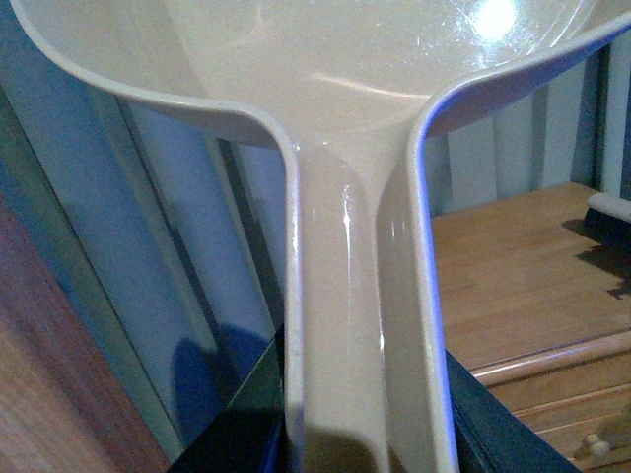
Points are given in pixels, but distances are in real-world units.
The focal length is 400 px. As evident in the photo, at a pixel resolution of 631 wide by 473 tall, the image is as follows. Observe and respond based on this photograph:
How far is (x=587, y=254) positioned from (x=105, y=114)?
76.0 centimetres

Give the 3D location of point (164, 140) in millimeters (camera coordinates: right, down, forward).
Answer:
(-242, -163, 630)

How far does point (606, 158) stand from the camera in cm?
72.6

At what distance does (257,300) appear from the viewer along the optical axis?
2.547 ft

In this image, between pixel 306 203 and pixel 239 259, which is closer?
pixel 306 203

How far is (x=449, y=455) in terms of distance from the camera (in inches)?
2.47

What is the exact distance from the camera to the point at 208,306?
776mm

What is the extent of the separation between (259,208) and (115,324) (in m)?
0.357

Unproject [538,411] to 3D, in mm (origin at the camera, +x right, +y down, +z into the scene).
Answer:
(259, 197, 451)

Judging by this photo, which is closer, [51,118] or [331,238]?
[331,238]

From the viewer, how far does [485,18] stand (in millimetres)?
151

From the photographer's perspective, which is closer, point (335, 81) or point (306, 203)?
point (306, 203)

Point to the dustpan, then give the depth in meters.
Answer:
(345, 117), 0.151 meters

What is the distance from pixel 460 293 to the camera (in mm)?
557

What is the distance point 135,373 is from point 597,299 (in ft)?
2.634

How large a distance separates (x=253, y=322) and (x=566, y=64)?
745mm

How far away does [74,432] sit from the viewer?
28.9cm

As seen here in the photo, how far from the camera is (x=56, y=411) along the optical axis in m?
0.278
